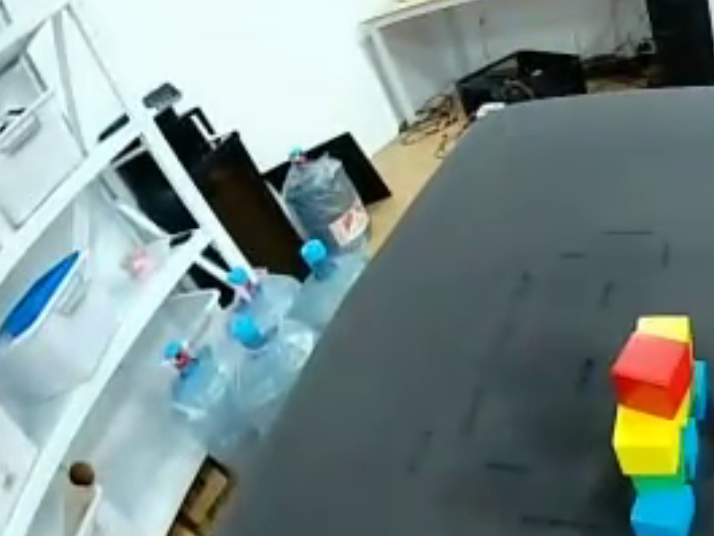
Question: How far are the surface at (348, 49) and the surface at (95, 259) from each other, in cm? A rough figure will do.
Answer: 172 centimeters

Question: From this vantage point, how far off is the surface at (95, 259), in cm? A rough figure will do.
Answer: 193 centimeters

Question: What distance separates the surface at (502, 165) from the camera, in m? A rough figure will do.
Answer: 0.73 meters

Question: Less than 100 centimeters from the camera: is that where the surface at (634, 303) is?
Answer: yes

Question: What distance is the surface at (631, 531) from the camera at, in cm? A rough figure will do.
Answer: 28 centimeters

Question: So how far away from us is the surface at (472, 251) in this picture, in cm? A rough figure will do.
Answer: 60 centimeters

